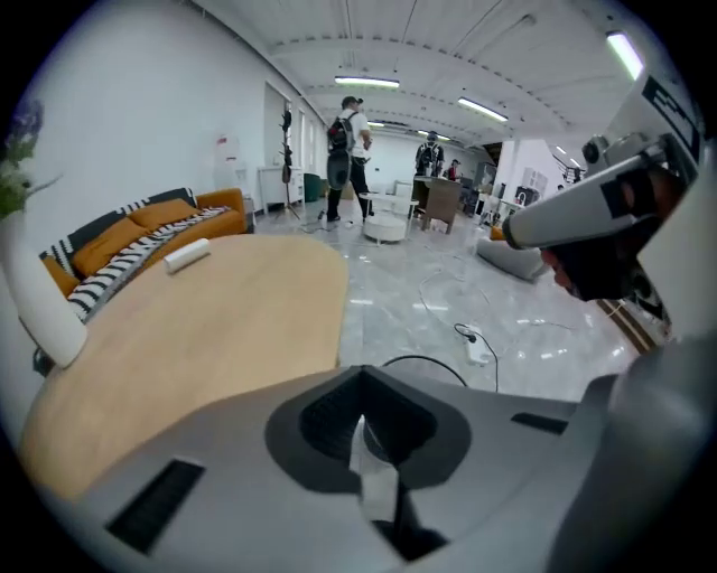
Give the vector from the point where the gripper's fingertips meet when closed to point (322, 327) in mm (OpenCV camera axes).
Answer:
(-50, -7, 76)

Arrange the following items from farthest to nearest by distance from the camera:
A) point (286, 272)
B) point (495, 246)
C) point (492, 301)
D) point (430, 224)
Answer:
point (430, 224) > point (495, 246) > point (492, 301) > point (286, 272)

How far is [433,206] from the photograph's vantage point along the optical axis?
206.9 cm

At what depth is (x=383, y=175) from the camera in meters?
4.919

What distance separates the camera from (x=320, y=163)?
4.781 metres

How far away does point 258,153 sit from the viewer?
6.672 ft

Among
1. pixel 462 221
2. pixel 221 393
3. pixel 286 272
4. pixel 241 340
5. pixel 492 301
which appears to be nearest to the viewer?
pixel 221 393

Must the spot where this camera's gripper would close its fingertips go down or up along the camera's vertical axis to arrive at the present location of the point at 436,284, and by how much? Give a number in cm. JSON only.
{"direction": "up", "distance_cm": 6.1}

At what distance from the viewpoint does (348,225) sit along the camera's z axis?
2077 mm

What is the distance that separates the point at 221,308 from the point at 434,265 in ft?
4.758

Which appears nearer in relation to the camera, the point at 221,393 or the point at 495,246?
the point at 221,393

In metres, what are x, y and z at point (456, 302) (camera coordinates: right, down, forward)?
(0.609, 0.106, 0.974)

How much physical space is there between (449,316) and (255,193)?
119.01 inches

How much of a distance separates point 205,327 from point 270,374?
0.376 feet

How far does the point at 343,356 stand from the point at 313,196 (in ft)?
12.982

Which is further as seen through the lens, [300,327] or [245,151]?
[245,151]

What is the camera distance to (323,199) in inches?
160.69

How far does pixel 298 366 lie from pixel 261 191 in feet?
10.359

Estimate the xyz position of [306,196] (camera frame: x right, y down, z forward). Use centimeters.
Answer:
(-118.9, -202.9, 348.6)

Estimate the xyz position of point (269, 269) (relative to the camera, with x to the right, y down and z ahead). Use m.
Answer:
(-0.160, -0.030, 0.282)

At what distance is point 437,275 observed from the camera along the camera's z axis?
48.35 inches

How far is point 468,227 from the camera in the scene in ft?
9.823

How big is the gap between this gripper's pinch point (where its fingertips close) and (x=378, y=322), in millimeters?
708

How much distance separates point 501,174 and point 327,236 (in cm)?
569.9

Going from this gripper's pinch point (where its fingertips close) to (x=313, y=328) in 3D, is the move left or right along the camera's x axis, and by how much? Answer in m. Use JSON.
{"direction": "left", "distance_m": 0.059}

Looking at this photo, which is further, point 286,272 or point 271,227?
point 271,227

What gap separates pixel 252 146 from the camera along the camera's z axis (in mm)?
1850
